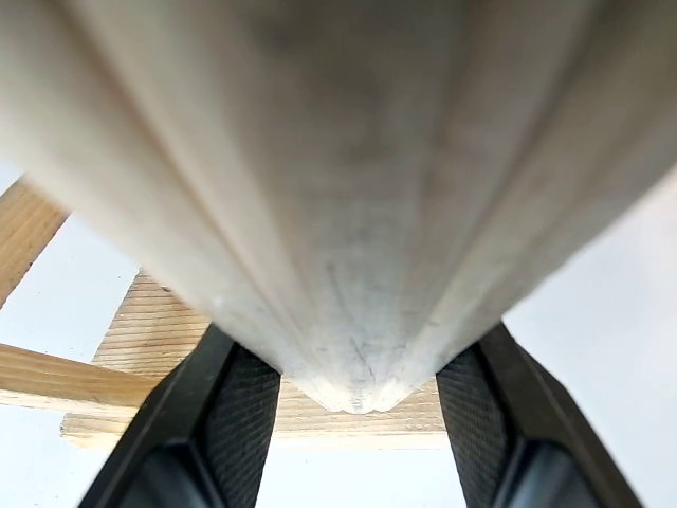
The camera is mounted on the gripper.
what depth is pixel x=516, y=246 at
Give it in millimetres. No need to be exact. roughly 48 mm
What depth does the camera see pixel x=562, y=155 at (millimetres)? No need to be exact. roughly 37 mm
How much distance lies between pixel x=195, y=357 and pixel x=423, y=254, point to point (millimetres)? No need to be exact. roughly 49 mm
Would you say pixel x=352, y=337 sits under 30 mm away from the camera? no
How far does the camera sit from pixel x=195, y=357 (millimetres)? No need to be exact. roughly 64 mm
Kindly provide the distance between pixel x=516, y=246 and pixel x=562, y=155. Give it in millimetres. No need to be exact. roughly 14 mm
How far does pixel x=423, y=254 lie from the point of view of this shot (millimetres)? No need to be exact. roughly 47 mm
